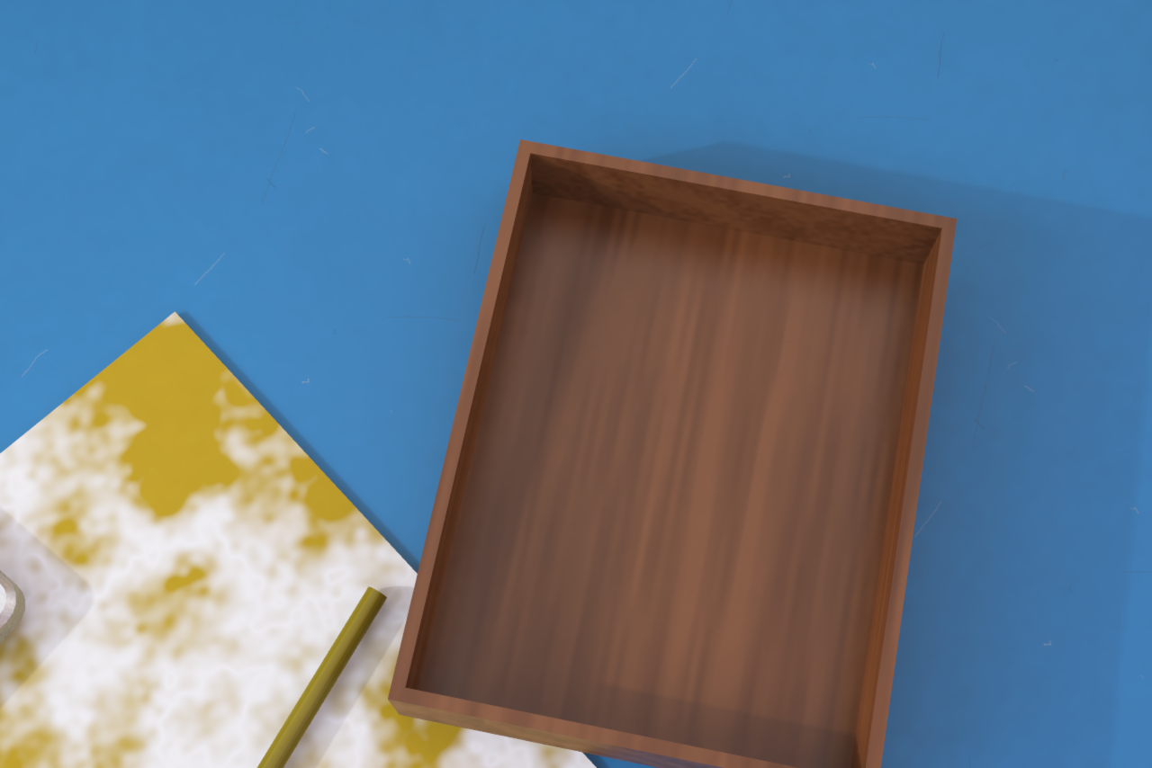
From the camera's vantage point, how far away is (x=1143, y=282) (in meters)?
0.49

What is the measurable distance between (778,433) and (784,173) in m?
0.08

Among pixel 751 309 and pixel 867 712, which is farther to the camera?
pixel 751 309

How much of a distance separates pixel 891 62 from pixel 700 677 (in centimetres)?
20.2

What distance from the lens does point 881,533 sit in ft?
1.51

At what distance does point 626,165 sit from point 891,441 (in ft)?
0.35

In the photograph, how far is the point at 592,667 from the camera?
44.9cm

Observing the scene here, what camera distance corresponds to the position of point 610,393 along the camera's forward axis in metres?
0.47

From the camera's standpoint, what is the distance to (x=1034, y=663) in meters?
0.45

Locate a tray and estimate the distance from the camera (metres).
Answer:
(681, 470), 0.467 metres

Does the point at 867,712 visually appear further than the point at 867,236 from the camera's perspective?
No

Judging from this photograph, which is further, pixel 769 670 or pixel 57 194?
pixel 57 194

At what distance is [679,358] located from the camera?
1.567 feet

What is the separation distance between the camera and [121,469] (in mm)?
470

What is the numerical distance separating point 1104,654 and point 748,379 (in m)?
0.12

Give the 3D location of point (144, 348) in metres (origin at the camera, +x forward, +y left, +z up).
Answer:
(0.482, 0.125, 0.010)

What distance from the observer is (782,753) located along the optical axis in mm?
441

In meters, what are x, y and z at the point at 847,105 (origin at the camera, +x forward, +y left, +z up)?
(0.510, -0.083, 0.086)
